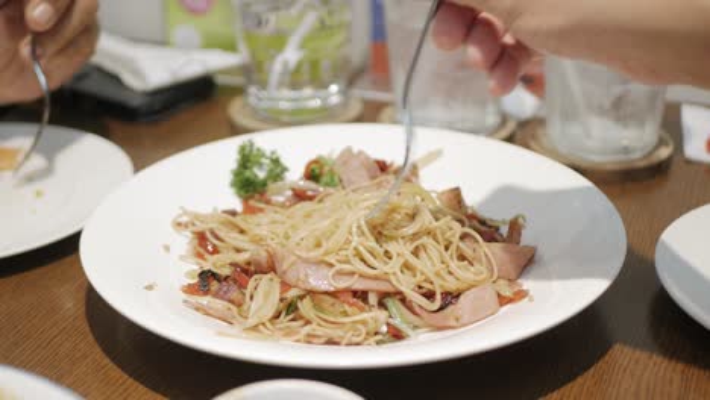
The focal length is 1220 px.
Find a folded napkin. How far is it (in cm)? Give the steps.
Pixel: (158, 62)
Endpoints: (91, 59), (243, 62)
Size in pixels = √((243 − 91)² + (62 − 59)²) = 152 px
Actual size ≈ 11.9 cm
Distance = focal length × actual size / size in pixels = 1220 × 11.9 / 152 = 95.5 cm
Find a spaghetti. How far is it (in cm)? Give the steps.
Pixel: (343, 265)
Endpoints: (185, 259), (525, 293)
Size in pixels = √((525 − 185)² + (293 − 259)²) = 342 px
Actual size ≈ 18.5 cm
Distance = focal length × actual size / size in pixels = 1220 × 18.5 / 342 = 66.0 cm
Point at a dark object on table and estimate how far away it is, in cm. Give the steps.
Pixel: (131, 100)
Endpoints: (64, 93), (208, 97)
Size in pixels = √((208 − 64)² + (97 − 93)²) = 144 px
Actual size ≈ 11.1 cm
Distance = focal length × actual size / size in pixels = 1220 × 11.1 / 144 = 94.0 cm
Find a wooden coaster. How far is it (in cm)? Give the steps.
Pixel: (600, 168)
Endpoints: (515, 141), (666, 168)
Size in pixels = √((666 − 515)² + (168 − 141)²) = 153 px
Actual size ≈ 10.3 cm
Distance = focal length × actual size / size in pixels = 1220 × 10.3 / 153 = 82.1 cm
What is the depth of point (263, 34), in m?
0.92
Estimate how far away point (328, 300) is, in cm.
64.3
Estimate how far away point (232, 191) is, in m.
0.76
